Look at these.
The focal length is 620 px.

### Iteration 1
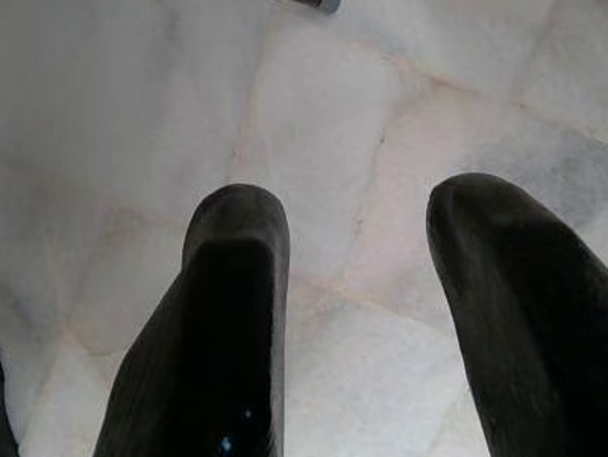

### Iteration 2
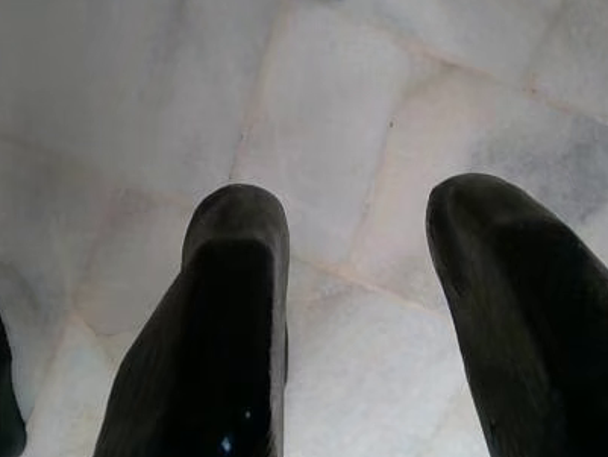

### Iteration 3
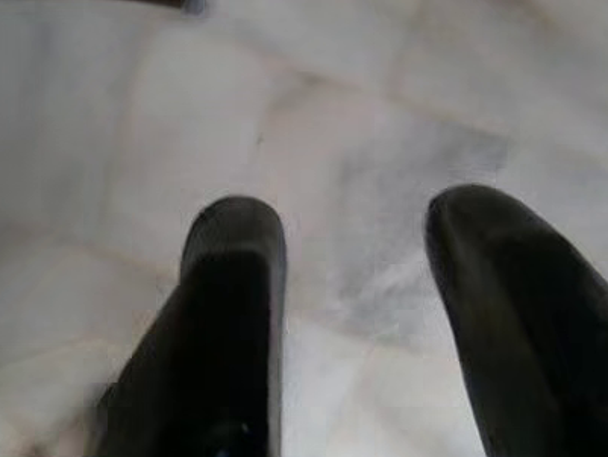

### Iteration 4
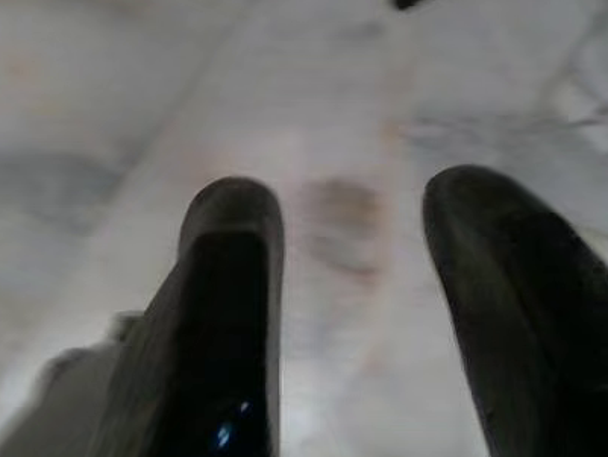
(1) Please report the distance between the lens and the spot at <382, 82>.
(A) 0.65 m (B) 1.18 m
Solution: (A)
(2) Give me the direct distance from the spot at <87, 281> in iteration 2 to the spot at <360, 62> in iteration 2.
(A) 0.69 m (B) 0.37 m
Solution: (B)
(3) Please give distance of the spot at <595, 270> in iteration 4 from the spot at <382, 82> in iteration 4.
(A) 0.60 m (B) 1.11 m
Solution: (A)
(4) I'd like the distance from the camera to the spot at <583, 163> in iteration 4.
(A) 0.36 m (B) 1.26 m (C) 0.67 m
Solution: (C)
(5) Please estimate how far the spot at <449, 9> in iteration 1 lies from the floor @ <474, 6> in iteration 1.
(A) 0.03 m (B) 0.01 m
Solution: (A)
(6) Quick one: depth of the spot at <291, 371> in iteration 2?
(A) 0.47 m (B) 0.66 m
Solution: (B)
